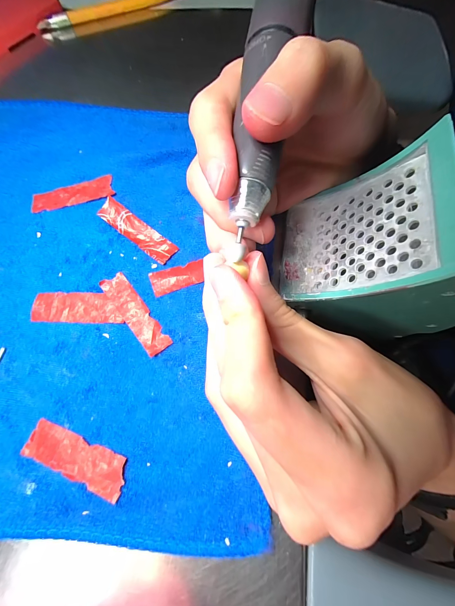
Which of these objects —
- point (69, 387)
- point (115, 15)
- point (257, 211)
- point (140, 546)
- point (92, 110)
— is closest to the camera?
point (257, 211)

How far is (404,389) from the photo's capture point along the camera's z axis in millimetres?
106

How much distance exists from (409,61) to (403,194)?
0.25 metres

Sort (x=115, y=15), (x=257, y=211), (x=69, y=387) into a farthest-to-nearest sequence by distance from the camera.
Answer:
(x=115, y=15), (x=69, y=387), (x=257, y=211)

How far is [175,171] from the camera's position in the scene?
19.1cm

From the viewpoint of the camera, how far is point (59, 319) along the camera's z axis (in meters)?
0.16

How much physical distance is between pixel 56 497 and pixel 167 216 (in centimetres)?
17.4

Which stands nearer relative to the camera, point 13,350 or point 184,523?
point 184,523

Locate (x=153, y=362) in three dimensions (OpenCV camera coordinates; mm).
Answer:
(-44, 36, 154)

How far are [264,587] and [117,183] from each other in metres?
0.25

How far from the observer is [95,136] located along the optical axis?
0.663 ft

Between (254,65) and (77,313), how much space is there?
0.16 meters

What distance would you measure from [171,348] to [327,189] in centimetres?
13.9

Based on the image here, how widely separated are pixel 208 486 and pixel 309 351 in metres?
0.09

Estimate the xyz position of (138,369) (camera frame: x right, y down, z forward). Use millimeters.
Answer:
(-52, 39, 153)

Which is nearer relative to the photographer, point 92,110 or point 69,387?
point 69,387

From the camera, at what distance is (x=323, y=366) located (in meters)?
0.11

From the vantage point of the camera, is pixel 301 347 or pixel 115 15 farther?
pixel 115 15

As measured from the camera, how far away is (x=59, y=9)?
0.25 m

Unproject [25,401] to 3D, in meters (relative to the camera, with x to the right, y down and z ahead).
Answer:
(-0.116, 0.057, 0.149)

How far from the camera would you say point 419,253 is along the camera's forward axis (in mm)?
117

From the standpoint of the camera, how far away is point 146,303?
6.44 inches

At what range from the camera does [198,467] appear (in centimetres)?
13.9
